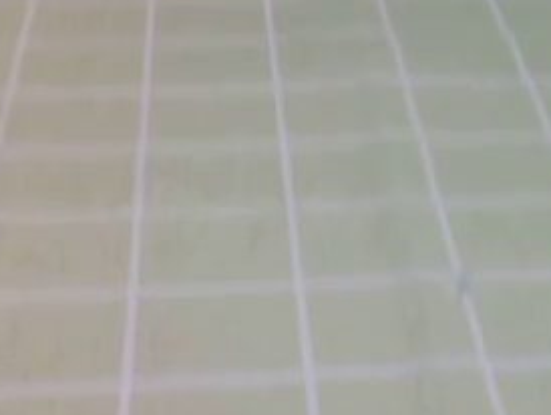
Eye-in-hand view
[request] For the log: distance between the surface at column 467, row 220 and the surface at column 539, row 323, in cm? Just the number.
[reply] 5.8
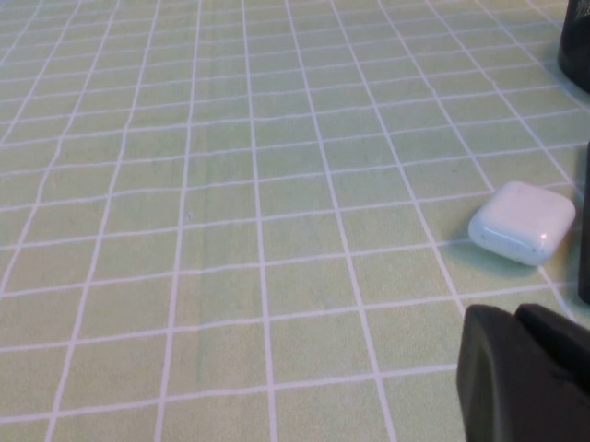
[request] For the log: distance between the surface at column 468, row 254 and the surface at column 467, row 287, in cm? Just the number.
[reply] 2.4
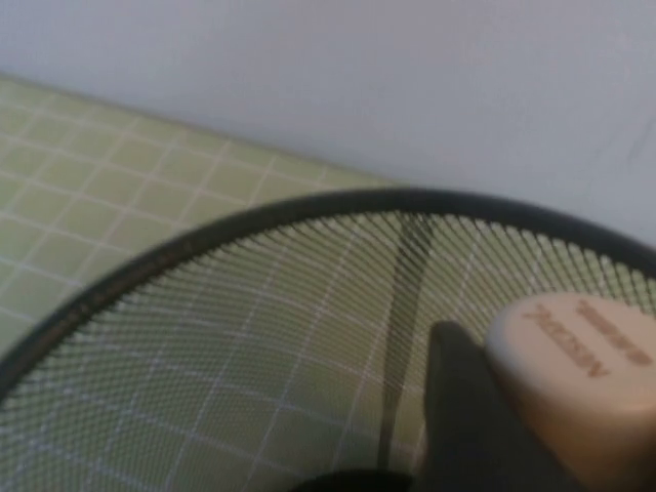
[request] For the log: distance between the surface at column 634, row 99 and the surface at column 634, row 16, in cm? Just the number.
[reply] 6.4
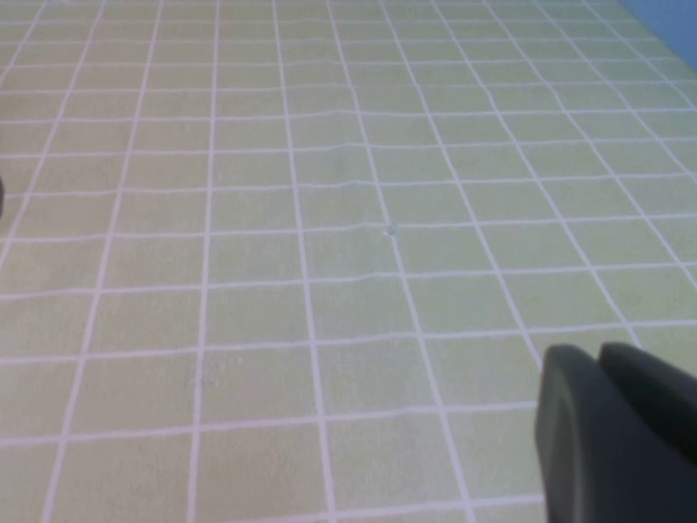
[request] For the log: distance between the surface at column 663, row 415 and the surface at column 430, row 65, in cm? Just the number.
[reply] 52.0
